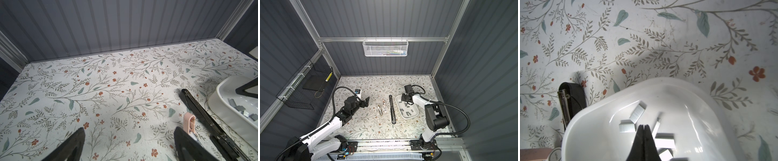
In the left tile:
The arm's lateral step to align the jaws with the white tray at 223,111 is 272 millimetres right.
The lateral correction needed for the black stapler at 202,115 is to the right.
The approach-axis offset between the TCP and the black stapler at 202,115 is 125 millimetres.
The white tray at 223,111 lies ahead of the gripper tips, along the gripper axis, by 129 millimetres.
